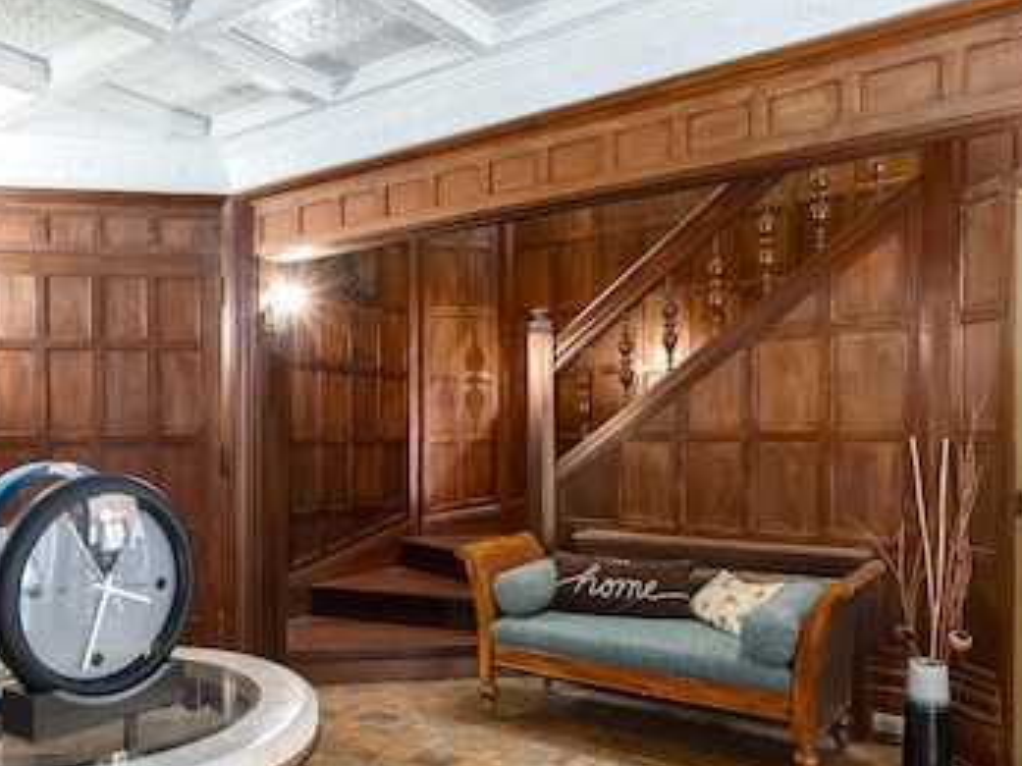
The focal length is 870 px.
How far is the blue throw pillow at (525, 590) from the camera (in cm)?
432.0
